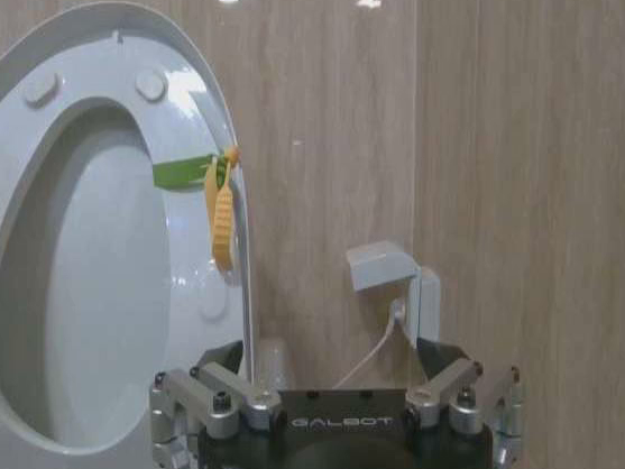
Query: What's the distance to point (95, 411) from the camera position?
A. 43.6 centimeters B. 20.0 centimeters C. 95.2 centimeters
Result: A. 43.6 centimeters
Query: Point (508, 180) from point (561, 54), distance?
A. 28.0 centimeters B. 17.3 centimeters C. 10.7 centimeters D. 45.2 centimeters
Result: C. 10.7 centimeters
Query: Is point (508, 180) more in the foreground than point (561, 54)?
A. Yes B. No
Result: B. No
